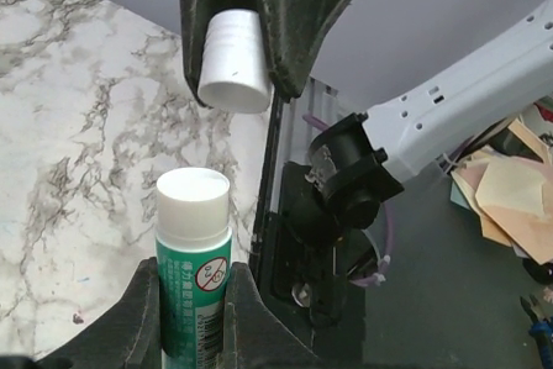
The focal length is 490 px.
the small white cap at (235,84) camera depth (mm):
120
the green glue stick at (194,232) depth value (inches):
4.4
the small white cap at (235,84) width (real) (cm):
1.6
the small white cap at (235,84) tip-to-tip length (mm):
26
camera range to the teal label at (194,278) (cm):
11.9
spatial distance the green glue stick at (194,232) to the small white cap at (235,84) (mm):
38
